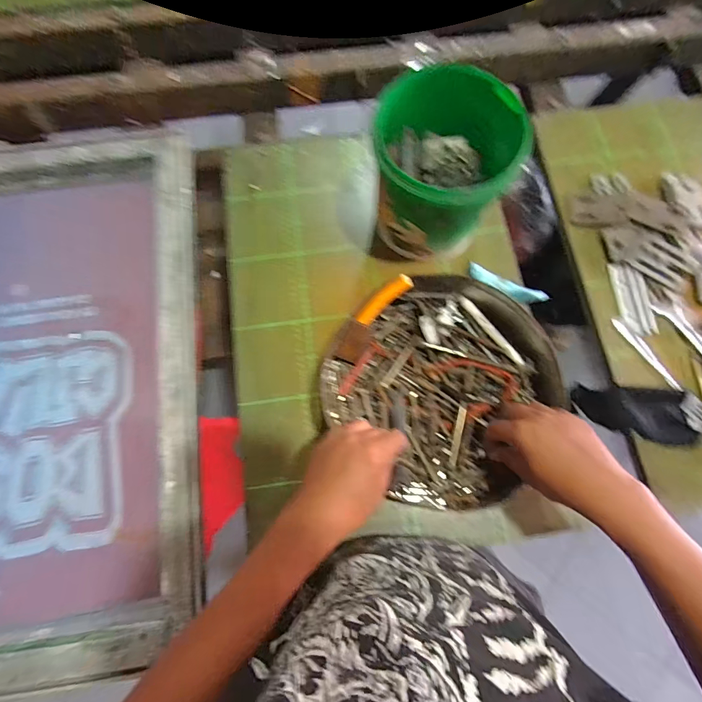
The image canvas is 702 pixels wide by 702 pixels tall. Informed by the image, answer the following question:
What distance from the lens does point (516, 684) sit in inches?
9.08

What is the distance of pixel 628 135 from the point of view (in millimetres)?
628

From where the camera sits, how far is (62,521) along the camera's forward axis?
43.9cm

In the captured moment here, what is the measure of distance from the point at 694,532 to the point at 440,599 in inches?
91.01

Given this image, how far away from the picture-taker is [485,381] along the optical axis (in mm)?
474

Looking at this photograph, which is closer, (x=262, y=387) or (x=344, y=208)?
(x=262, y=387)

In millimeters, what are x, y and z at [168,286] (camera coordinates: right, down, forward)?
(-237, -83, 493)

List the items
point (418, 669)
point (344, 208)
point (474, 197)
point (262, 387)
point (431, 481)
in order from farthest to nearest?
point (344, 208) > point (262, 387) > point (431, 481) > point (474, 197) > point (418, 669)

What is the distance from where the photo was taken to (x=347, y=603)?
0.976ft

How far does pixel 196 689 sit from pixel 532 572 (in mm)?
1354

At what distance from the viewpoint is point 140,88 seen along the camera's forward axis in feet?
1.854

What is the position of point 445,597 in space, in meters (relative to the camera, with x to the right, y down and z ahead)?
(0.071, 0.186, 0.286)

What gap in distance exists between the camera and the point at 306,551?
31.7 cm

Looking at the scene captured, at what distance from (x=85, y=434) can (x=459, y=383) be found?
464mm

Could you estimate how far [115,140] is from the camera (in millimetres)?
556

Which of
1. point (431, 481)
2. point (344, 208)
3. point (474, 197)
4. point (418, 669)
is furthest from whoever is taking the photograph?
point (344, 208)

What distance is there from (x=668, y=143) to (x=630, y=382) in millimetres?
415

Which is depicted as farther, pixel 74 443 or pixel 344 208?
pixel 344 208

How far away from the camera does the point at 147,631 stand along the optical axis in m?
0.396

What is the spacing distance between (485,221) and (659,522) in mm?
408

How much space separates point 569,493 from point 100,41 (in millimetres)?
885

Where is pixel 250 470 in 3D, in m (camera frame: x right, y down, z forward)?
(-0.122, 0.144, 0.460)

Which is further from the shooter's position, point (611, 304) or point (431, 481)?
point (611, 304)
